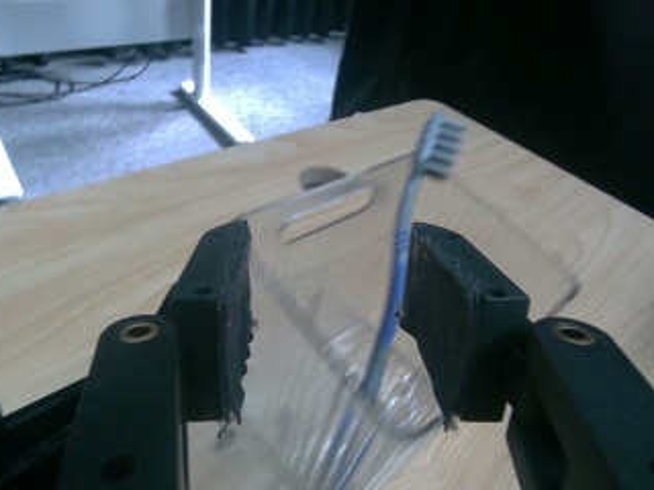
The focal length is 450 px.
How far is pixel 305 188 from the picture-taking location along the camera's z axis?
1.238 ft

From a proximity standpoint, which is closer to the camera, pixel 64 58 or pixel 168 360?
pixel 168 360

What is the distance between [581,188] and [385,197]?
0.345 meters

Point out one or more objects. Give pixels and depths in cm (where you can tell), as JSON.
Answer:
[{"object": "toothbrush", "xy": [403, 239]}, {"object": "container", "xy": [321, 290], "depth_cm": 22.7}]

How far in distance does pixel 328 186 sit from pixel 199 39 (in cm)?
153.3

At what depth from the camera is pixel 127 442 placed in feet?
0.158

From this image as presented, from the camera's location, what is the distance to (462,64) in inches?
53.97

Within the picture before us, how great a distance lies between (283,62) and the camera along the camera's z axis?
2.165 m

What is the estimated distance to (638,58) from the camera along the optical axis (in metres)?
1.072

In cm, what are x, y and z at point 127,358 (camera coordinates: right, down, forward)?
(-2.9, 1.6, 6.2)

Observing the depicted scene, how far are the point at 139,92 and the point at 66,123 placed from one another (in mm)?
343

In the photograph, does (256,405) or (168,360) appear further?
(256,405)

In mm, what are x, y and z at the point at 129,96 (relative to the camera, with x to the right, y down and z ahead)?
(-751, -564, 1625)

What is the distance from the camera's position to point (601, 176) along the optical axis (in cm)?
120.5

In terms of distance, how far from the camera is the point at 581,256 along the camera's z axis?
0.382 meters

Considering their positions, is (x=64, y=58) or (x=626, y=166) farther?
(x=64, y=58)

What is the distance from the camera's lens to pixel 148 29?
4.585 ft

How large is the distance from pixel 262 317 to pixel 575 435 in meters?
0.112
